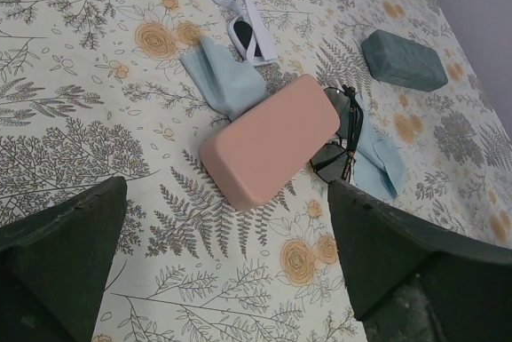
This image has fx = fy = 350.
The true width of the pink case is 0.07 m.
The creased blue cloth at [381, 169] and the light blue cloth at [231, 84] differ in depth, and the closer of them is the light blue cloth.
